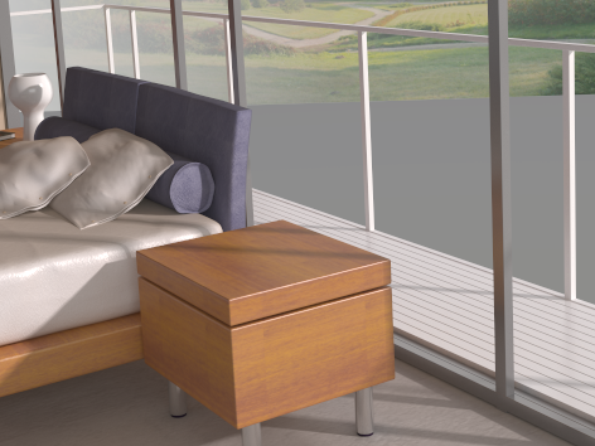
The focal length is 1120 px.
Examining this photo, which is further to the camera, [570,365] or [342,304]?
[570,365]

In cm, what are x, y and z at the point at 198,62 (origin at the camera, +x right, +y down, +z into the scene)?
(-219, -355, 2449)

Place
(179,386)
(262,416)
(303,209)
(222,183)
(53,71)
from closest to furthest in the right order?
(262,416) < (179,386) < (222,183) < (303,209) < (53,71)

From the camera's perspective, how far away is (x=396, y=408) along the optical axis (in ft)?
12.2

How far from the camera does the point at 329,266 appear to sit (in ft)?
11.1

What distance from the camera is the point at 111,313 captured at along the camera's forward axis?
12.3 feet

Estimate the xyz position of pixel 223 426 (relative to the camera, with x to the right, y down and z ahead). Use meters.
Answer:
(-0.24, 0.65, 3.67)

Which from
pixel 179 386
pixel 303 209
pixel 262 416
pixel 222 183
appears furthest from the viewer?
pixel 303 209

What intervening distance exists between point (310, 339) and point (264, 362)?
162 mm

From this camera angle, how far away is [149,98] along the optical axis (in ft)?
14.9

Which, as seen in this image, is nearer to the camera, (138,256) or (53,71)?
(138,256)

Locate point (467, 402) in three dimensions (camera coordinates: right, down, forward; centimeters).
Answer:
(56, 59, 374)

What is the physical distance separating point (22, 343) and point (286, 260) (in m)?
0.90

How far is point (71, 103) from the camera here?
5258 mm

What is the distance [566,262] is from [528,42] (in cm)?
87

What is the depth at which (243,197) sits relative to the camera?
403 centimetres

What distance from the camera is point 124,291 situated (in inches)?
148

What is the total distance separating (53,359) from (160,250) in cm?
48

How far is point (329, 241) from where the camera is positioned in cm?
363

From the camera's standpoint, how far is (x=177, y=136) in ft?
14.2

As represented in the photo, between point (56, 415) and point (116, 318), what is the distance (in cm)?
38

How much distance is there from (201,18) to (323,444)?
845 inches
